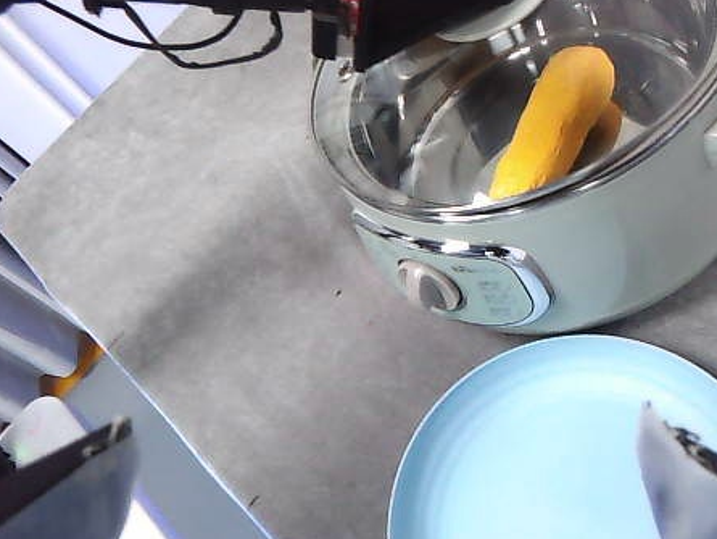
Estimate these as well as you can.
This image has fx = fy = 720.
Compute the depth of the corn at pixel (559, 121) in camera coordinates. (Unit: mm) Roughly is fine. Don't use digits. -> Four hundred seventeen millimetres.
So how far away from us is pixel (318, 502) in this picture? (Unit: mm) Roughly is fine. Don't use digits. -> Four hundred fifty-one millimetres.
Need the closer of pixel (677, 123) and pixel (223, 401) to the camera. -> Pixel (677, 123).
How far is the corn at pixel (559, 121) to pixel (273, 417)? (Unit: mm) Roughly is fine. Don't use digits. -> Two hundred seventy-one millimetres.
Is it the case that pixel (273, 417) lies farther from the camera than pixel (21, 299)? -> No.
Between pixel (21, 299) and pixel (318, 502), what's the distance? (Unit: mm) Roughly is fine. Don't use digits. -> One thousand four hundred twenty-three millimetres.
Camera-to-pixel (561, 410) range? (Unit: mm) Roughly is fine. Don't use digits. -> Four hundred five millimetres.
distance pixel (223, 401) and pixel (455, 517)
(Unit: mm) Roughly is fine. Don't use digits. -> Two hundred seven millimetres.
